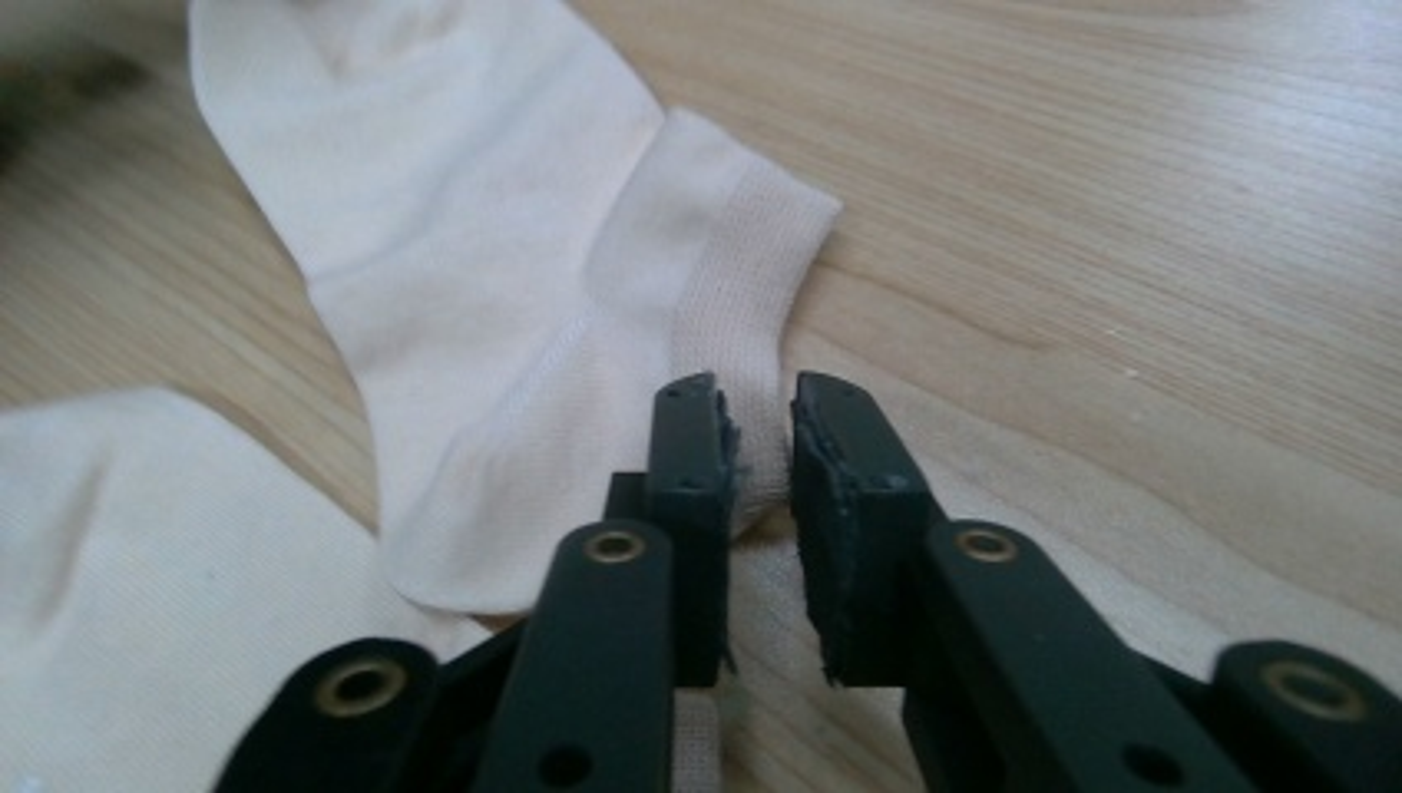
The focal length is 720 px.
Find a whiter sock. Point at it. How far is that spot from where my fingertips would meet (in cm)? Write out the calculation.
Where the fingertips would meet: at (756, 437), depth ≈ 11.2 cm
Whiter sock: at (553, 246), depth ≈ 12.8 cm
Forward = object depth − fingertip depth = 12.8 − 11.2 = 1.6 cm
Right of the fingertips ≈ -3.5 cm
Down from the fingertips ≈ -3.3 cm
Total distance = √(forward² + right² + down²) = √(1.6² + (-3.5)² + (-3.3)²) = 5.1 cm
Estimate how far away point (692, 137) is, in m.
0.130
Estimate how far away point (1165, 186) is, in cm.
13.1
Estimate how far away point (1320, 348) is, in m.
0.113
